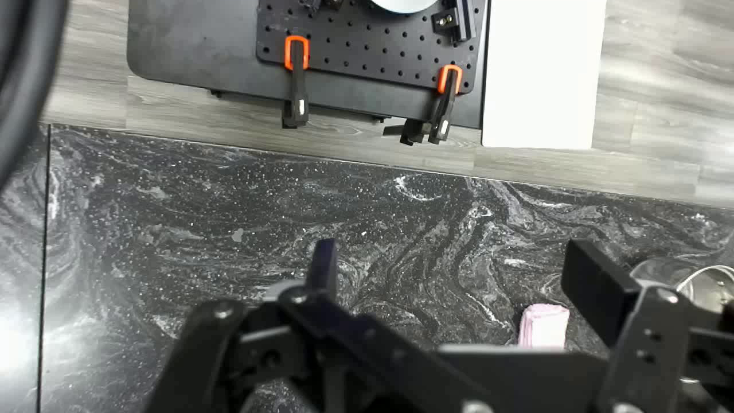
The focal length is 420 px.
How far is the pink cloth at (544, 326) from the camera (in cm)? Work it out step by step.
Real span ≈ 7.1 cm
Opposite edges: (520, 323), (566, 329)
Span in the image = √((566 - 520)² + (329 - 323)²) = 46 px
Depth = focal length × real span / span in the image = 420 × 7.1 / 46 = 64.8 cm
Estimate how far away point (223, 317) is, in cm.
10.3
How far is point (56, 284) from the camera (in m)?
0.445
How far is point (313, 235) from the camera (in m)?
0.517
